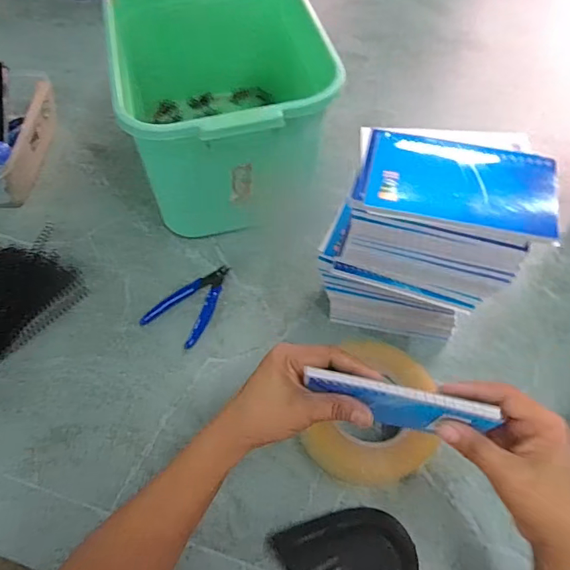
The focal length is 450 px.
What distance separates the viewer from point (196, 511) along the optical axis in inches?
13.41

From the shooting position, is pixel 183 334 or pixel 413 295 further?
pixel 183 334

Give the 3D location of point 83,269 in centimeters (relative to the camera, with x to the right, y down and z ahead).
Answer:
(-26.6, -2.0, 56.7)

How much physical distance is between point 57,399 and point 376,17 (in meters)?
0.89

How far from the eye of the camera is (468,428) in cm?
32.8

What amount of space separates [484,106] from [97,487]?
786 mm

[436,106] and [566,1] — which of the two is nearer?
[436,106]

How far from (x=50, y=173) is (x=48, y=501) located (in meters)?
0.48

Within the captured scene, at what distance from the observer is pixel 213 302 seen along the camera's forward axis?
1.792 feet

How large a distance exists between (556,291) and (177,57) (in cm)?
62.3

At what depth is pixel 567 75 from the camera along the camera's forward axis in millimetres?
777

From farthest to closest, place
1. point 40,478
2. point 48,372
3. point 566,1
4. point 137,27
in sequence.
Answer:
point 566,1, point 137,27, point 48,372, point 40,478

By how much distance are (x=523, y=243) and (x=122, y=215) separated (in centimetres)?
49.1

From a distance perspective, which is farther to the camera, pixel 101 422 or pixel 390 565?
pixel 101 422

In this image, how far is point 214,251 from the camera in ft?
1.94

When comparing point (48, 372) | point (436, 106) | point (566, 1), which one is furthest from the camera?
point (566, 1)

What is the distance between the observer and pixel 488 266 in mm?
389

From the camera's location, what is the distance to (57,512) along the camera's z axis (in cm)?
41.9

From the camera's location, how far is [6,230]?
0.62m

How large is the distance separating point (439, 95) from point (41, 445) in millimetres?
785

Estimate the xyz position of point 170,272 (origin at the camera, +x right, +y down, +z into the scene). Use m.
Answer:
(-0.148, -0.015, 0.562)

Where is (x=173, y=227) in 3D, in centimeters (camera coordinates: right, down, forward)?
(-15.0, -7.5, 59.0)

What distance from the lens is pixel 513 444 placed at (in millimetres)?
329
